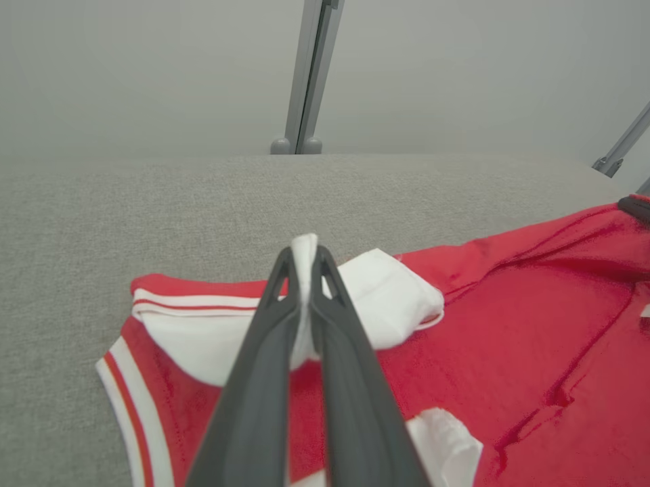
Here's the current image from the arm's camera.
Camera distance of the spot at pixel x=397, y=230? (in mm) 281 mm
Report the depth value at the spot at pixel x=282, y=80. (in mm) 562 mm
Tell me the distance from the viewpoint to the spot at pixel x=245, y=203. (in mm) 276 mm
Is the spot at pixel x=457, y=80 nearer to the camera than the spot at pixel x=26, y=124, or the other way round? the spot at pixel x=26, y=124
